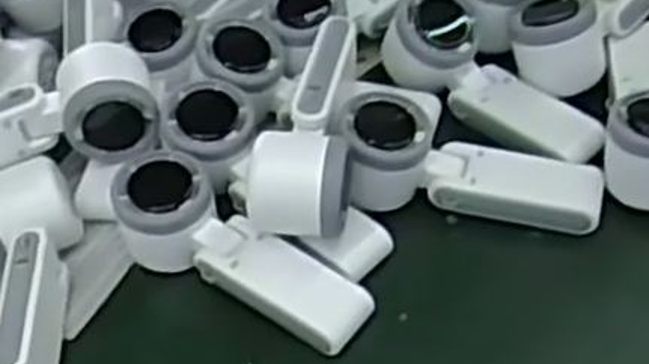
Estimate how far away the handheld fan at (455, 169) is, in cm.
64.1
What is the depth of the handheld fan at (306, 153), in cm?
63.6
